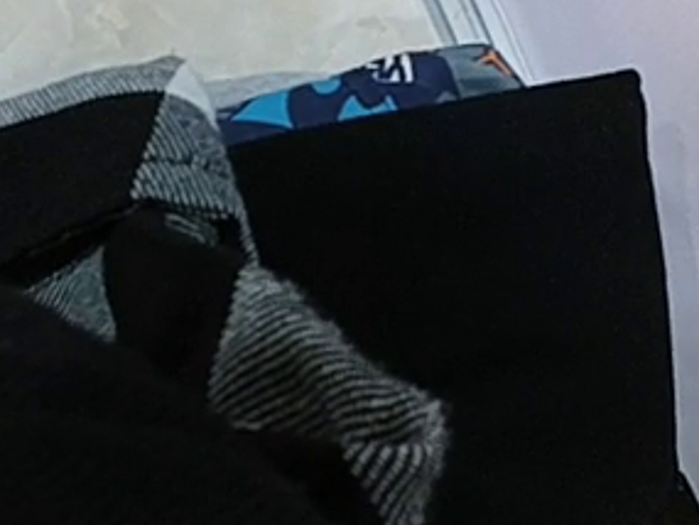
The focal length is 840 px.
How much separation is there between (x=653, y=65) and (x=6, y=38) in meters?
0.255

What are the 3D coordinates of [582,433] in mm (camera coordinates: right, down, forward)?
(68, 48, 233)

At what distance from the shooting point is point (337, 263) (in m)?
0.222

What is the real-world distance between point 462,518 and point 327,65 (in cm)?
18.1

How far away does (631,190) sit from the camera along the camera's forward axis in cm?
23.9

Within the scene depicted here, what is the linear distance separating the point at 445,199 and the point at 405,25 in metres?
0.132

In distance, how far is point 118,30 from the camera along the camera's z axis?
0.292m

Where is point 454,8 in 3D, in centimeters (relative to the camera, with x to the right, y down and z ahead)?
(4.8, -11.3, 36.1)

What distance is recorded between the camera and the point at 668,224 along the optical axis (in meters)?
0.353

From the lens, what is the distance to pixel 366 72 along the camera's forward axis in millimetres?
248

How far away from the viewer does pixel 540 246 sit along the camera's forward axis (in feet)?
0.762

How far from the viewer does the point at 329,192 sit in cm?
22.2

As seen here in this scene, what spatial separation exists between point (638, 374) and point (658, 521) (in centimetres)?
4.9

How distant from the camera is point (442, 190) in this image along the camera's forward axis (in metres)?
0.227

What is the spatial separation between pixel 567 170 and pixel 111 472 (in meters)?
0.199

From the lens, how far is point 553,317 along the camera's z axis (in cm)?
23.4

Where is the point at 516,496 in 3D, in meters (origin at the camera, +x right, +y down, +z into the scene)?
(0.046, 0.063, 0.220)
